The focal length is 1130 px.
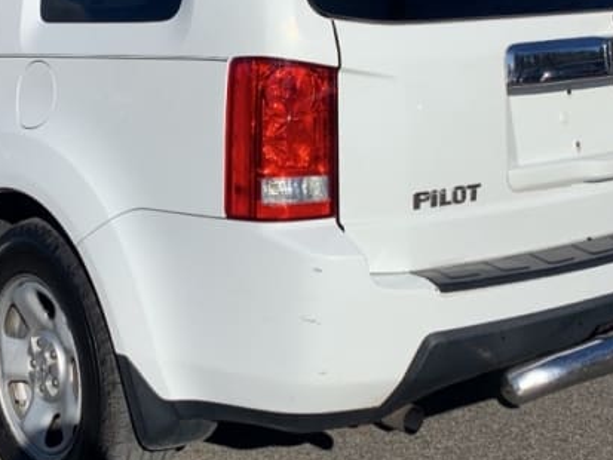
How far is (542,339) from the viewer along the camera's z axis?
2892mm

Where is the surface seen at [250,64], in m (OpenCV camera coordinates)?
(-0.13, -0.38, 2.58)

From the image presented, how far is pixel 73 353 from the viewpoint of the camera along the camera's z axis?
3.16 metres

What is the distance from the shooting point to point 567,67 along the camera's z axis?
298 centimetres

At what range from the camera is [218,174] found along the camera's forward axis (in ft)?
8.65

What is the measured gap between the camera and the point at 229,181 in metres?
2.63

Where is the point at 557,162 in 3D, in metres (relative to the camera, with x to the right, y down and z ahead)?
(0.66, -0.18, 3.02)

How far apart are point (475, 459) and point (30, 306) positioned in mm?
1519

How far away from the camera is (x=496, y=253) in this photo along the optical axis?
114 inches

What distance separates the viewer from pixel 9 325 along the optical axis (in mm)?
3461

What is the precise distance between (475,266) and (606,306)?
42 cm

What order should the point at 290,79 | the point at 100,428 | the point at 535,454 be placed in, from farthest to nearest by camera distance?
the point at 535,454 → the point at 100,428 → the point at 290,79

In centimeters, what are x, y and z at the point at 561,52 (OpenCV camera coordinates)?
(66, -46, 296)

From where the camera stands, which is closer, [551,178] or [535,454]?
[551,178]

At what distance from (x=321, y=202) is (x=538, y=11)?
83 cm

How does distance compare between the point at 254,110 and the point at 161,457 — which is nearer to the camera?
the point at 254,110

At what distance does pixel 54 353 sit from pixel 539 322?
138cm

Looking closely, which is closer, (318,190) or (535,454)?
(318,190)

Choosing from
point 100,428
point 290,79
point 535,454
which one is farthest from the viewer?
point 535,454

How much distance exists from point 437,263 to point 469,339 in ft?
0.65

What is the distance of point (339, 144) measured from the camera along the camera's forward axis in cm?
263

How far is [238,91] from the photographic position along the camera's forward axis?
2601 mm

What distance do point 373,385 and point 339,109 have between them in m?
0.65
